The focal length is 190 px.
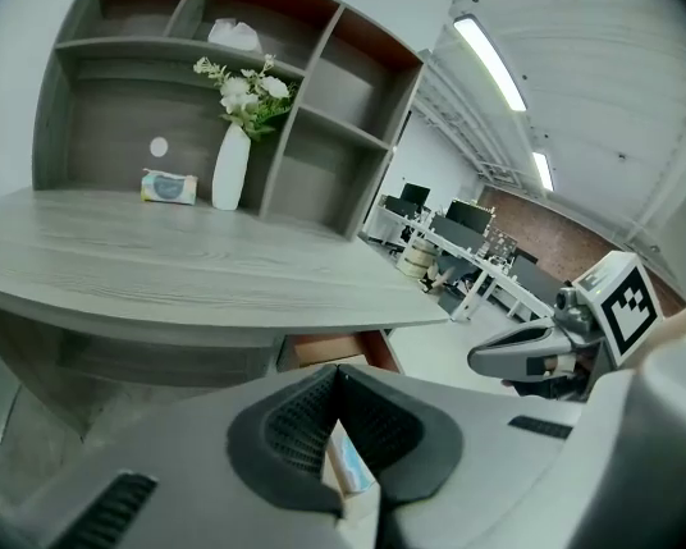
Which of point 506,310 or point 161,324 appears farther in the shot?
point 506,310

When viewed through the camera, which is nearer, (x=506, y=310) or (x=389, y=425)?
(x=389, y=425)

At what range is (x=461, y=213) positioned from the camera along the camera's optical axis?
2.185 metres

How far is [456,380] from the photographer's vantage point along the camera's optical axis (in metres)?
1.290

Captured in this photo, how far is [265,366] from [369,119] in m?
0.655

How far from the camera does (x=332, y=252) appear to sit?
404mm

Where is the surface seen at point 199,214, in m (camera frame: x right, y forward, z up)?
(-0.287, 0.321, 0.121)

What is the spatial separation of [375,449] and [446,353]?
6.074ft

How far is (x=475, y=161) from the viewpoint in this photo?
350.0cm

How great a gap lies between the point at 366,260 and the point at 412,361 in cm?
123.1

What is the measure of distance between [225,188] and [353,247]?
0.341 m

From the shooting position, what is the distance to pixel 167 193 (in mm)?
299

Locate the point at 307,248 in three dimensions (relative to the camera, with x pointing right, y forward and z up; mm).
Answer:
(-69, 372, 50)

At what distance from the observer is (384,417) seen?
66mm

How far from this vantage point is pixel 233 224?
34.1 centimetres

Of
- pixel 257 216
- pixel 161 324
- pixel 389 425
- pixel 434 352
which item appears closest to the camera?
pixel 389 425

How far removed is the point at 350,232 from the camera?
1.800ft

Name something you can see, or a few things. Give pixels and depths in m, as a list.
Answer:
- drawer (333,350): 0.343 m
